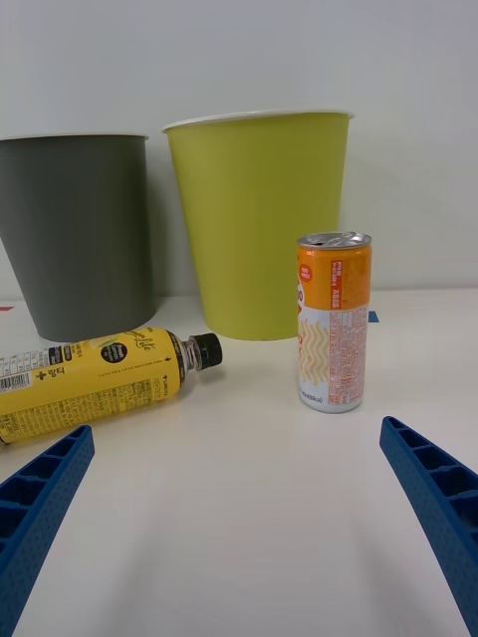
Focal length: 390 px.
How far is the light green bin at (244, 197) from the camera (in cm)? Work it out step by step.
Real span ≈ 23.3 cm
Endpoints: (257, 112), (257, 339)
Span in pixels = 339 - 112 = 227 px
Depth = focal length * real span / span in pixels = 390 * 23.3 / 227 = 40.0 cm
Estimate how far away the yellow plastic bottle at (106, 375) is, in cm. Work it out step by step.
Real span ≈ 6.1 cm
Endpoints: (99, 339), (114, 413)
Span in pixels = sqrt((114 - 99)^2 + (413 - 339)^2) = 76 px
Depth = focal length * real span / span in pixels = 390 * 6.1 / 76 = 31.3 cm
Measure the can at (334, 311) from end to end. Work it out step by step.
Real span ≈ 14.1 cm
Endpoints: (334, 232), (334, 412)
Span in pixels = 412 - 232 = 180 px
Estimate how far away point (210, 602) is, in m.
0.182
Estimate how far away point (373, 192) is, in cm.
53.8
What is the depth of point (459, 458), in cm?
25.7
